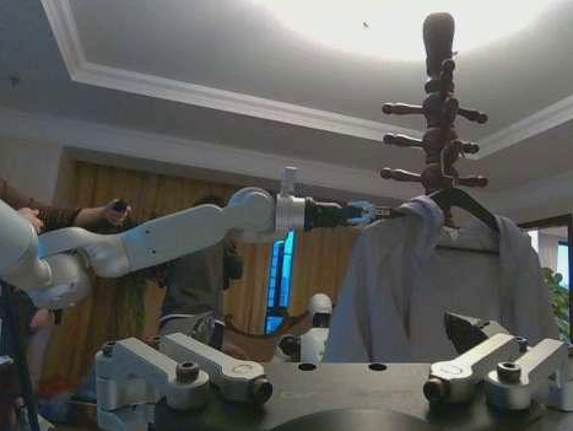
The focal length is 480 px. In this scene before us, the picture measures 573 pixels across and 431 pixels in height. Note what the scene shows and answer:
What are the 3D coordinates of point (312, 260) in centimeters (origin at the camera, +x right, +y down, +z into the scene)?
(29.6, 51.4, 544.2)

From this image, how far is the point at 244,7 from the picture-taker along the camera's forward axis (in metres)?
2.65

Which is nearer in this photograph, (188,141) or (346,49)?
(346,49)

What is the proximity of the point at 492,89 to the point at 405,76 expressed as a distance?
633 mm

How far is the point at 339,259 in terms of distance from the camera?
215.80 inches

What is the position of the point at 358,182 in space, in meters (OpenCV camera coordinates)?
(0.768, -0.349, 5.056)

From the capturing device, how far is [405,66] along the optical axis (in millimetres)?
3105

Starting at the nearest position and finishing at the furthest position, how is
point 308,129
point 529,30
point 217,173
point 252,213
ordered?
point 252,213, point 529,30, point 308,129, point 217,173

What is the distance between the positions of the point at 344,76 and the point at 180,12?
116.0 cm

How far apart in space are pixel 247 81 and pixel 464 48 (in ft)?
5.01

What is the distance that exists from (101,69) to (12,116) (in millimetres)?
1404

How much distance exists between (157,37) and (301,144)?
67.83 inches

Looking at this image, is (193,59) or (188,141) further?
(188,141)

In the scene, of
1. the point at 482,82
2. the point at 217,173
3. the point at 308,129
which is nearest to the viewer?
the point at 482,82

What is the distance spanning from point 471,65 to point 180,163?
2794 mm

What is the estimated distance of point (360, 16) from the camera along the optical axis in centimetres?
262.7

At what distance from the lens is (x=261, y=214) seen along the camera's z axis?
0.91 meters

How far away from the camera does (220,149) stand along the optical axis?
4770 mm

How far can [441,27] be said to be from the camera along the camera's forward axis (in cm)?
119.2

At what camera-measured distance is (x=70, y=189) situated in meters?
4.79

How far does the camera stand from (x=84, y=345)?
4.55m

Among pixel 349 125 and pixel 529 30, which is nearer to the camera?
pixel 529 30

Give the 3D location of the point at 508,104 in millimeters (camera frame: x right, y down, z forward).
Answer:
(1654, -823, 3490)
